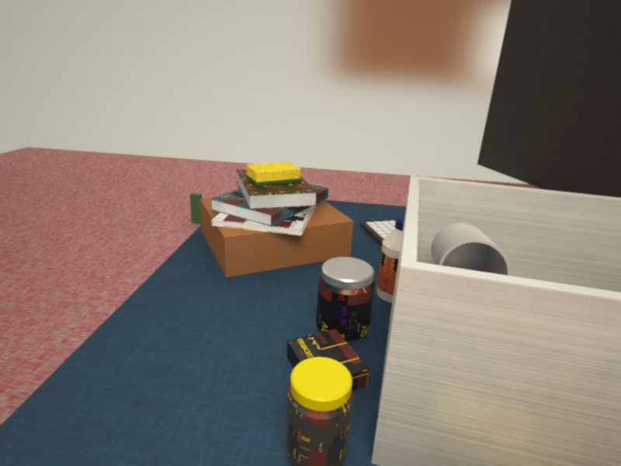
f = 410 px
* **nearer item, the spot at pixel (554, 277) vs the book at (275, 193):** the spot at pixel (554, 277)
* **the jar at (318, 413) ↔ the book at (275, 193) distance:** 45.4 cm
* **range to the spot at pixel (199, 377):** 50.0 cm
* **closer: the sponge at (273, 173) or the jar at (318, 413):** the jar
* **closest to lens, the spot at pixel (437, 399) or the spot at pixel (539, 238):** the spot at pixel (437, 399)
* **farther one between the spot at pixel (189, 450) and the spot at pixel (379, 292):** the spot at pixel (379, 292)
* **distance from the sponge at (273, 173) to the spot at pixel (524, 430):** 58.0 cm
